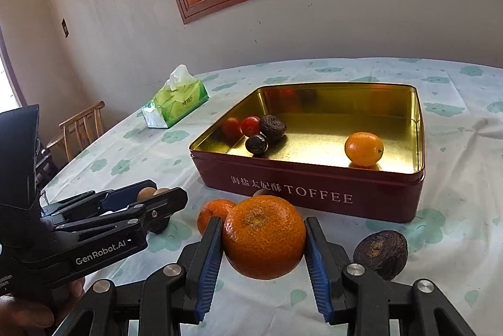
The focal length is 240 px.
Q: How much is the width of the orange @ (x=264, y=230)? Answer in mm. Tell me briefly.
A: Edge to edge, the orange @ (x=264, y=230) spans 37 mm.
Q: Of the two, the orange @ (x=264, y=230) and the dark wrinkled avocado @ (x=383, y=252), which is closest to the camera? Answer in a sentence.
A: When the orange @ (x=264, y=230) and the dark wrinkled avocado @ (x=383, y=252) are compared by distance to the camera, the closer is the orange.
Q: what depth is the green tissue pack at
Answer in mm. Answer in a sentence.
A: Measured from the camera, the green tissue pack is 494 mm away.
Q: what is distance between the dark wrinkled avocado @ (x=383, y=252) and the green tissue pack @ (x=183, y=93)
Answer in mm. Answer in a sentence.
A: The distance from the dark wrinkled avocado @ (x=383, y=252) to the green tissue pack @ (x=183, y=93) is 484 mm.
